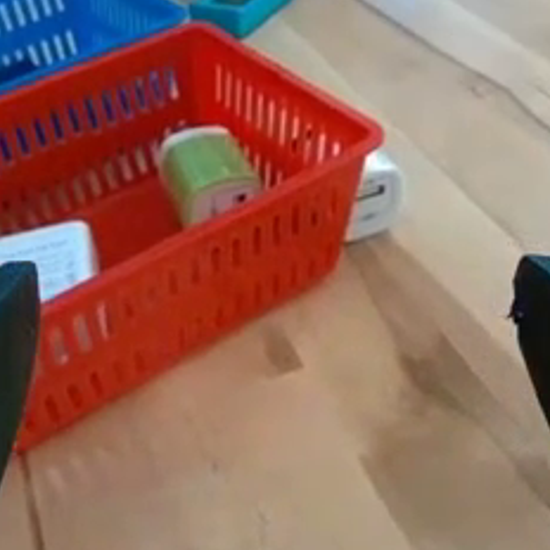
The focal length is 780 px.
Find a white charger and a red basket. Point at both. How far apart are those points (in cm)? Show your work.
White charger: pixel (380, 190), depth ~ 27.4 cm
Red basket: pixel (32, 162), depth ~ 29.6 cm
Offset across the image ~ 12.9 cm
Depth offset = 29.6 - 27.4 = 2.2 cm
Total distance = sqrt(offset across the image**2 + depth offset**2) = sqrt(12.9**2 + 2.2**2) = 13.1 cm
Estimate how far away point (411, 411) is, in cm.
22.3
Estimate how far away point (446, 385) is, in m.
0.229
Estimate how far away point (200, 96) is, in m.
0.321
